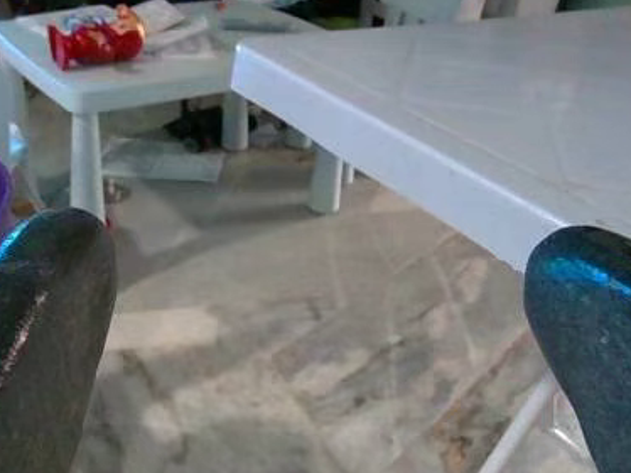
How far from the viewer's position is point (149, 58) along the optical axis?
1240mm

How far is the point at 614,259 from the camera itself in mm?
87

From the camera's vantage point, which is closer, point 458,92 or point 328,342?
point 458,92

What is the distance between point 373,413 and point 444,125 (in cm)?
77.2

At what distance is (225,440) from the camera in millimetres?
1049

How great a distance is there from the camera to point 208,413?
3.570 ft

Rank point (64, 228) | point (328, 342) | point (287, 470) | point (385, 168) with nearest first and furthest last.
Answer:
point (64, 228) < point (385, 168) < point (287, 470) < point (328, 342)

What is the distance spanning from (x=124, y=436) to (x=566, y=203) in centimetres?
84.6

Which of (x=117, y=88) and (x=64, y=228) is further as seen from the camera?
(x=117, y=88)

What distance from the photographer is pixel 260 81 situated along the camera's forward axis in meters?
0.516

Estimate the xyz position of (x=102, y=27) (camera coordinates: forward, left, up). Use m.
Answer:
(1.165, 0.376, 0.367)

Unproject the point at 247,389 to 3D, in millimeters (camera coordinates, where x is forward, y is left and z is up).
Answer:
(1137, 113, -249)

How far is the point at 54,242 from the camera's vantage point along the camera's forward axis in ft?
0.270

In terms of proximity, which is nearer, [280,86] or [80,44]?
[280,86]

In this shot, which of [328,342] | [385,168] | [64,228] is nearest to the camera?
[64,228]

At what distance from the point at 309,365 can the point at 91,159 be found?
1.687ft

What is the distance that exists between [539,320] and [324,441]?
101.2 centimetres

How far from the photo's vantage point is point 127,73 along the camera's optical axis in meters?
1.162

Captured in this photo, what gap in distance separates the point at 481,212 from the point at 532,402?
508 millimetres

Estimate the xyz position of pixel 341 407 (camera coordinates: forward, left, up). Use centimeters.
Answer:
(112.5, -4.1, -27.4)

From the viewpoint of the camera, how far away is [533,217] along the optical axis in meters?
0.358

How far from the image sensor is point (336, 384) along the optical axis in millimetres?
1166

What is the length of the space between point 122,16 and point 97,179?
0.307m
